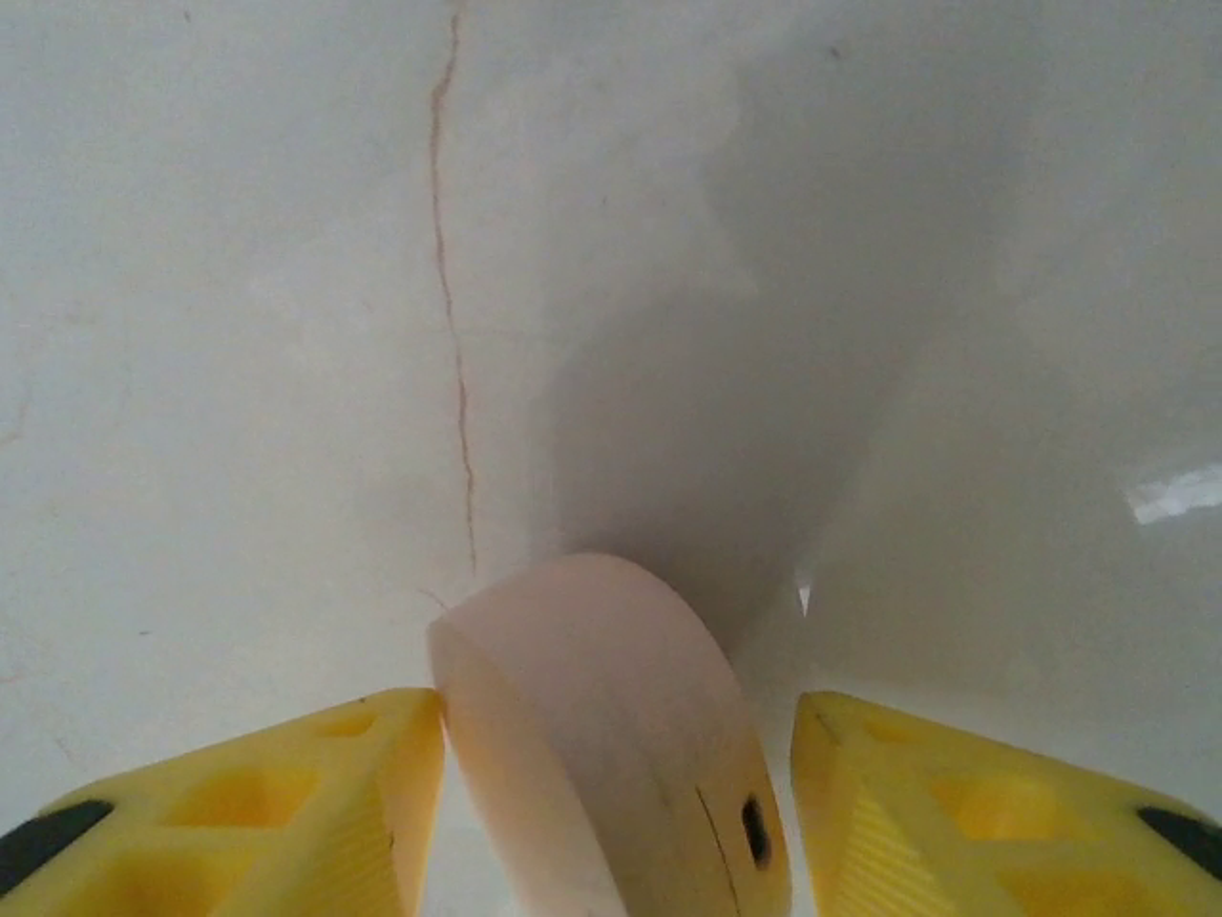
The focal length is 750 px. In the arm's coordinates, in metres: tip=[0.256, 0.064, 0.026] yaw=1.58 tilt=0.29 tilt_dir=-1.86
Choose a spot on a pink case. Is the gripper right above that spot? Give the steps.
Pink case: pixel (611, 747)
Going straight down, the gripper lands at: (618, 726)
Offset right in the picture ≈ 0.006 m
Offset up in the picture ≈ 0.018 m (measured parallel to the ground, though from here the point appears below the landing spot)
Picture right, in the arm's axes = (cos(yaw), sin(yaw)) = (cos(1.58), sin(1.58)) = (-0.009, 1.000)
Picture up, in the arm's axes = (-sin(yaw), cos(yaw)) = (-1.000, -0.009)
Move = offset right · picture right + offset up · picture up = 0.006 · (-0.009, 1.000) + 0.018 · (-1.000, -0.009) = (-0.018, 0.006) m
Goal = tip + move = (0.256, 0.064) + (-0.018, 0.006) = (0.238, 0.070) m
Distance to move = √((-0.018)² + 0.006²) = 0.019 m
Lined up (within 0.02 m)? 0.019 < 0.02, so yes
